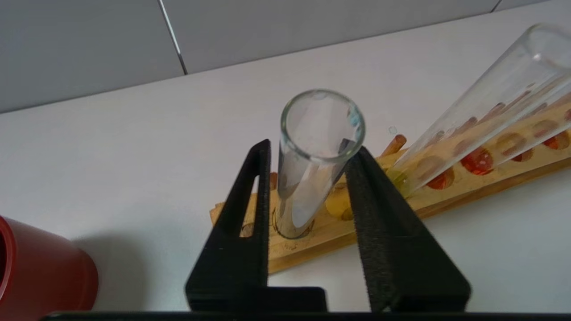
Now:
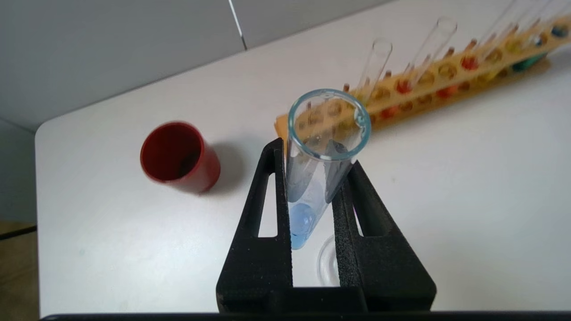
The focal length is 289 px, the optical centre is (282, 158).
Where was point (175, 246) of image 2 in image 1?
out of view
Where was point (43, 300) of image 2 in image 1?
out of view
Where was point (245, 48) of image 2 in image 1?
[184, 72]
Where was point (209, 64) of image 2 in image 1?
[118, 90]
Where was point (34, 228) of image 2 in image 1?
out of view
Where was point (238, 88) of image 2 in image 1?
[161, 133]
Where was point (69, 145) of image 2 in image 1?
out of view
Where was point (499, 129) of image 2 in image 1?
out of view
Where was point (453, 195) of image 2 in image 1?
out of view
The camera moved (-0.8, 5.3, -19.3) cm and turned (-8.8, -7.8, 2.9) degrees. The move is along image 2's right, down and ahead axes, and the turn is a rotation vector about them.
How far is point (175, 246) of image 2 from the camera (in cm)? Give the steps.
In image 1: out of view, so can't triangulate
Depth: about 40.5 cm
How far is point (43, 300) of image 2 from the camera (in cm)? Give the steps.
In image 1: out of view, so can't triangulate
Depth: about 39.9 cm
